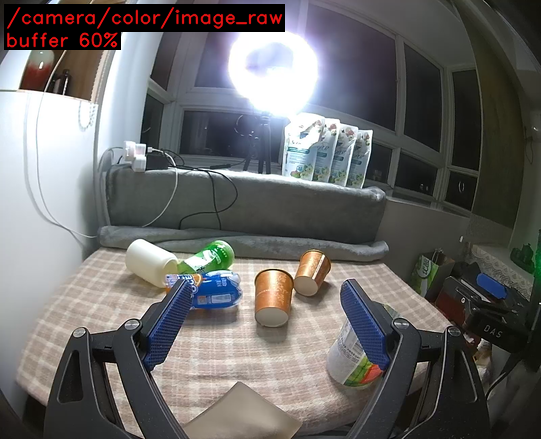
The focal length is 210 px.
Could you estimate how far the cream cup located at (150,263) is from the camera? 32.7 cm
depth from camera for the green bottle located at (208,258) 38.5 cm
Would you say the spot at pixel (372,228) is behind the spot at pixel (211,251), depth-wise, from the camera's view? yes
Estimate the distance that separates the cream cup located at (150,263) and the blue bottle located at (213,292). 13.2 cm
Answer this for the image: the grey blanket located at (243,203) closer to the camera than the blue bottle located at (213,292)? no
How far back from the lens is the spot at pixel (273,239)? 52.7 cm
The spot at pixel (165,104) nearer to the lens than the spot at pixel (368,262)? no
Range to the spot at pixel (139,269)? 33.0 cm
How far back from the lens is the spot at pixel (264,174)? 55.1 cm
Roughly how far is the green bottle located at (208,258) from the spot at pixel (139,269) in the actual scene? 13.8 cm
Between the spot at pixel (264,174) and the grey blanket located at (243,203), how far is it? 10.0 cm
